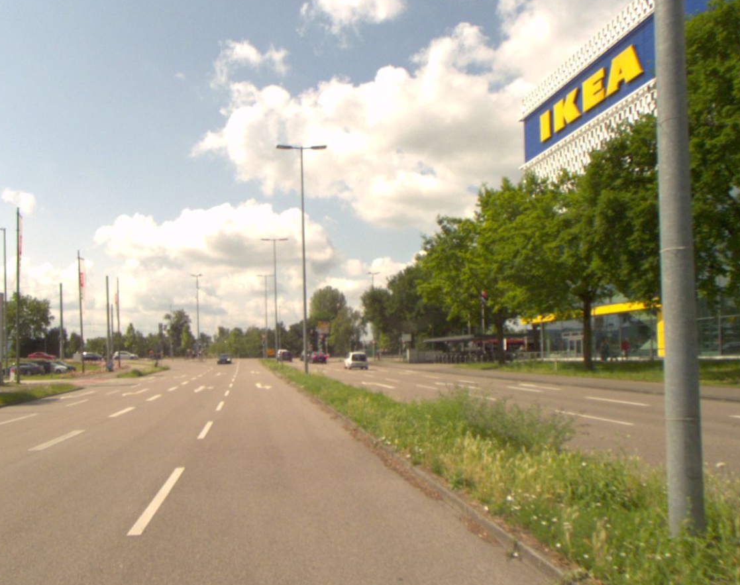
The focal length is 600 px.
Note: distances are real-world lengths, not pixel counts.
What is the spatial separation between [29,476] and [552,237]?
32.3 m

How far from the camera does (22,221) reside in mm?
36151

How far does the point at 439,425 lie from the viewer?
1041cm

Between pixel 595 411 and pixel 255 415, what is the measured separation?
9.35m

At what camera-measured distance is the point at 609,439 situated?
11.8m

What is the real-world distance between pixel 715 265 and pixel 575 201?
904 cm

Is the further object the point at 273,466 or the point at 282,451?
the point at 282,451

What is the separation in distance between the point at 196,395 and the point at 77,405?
4.82 m

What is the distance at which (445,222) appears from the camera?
5084 cm

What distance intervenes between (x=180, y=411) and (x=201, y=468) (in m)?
9.48

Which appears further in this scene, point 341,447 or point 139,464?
point 341,447

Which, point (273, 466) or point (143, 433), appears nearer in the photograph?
point (273, 466)

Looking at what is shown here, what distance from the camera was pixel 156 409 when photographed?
18.1m

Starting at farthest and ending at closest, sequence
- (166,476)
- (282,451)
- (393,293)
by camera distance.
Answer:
1. (393,293)
2. (282,451)
3. (166,476)

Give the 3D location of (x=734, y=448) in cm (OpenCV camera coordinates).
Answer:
(571, 262, 1099)

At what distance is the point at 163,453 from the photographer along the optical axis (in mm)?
9924

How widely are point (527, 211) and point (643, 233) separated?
14206 millimetres

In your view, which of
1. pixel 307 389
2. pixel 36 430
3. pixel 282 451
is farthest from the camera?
pixel 307 389

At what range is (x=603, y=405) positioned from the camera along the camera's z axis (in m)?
20.3

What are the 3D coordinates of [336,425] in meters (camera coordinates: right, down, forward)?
(-0.88, 3.01, 13.57)

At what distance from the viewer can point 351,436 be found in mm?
11663

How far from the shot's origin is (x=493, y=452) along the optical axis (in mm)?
8918

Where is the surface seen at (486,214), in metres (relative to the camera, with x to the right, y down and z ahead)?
(8.62, -6.03, 53.01)
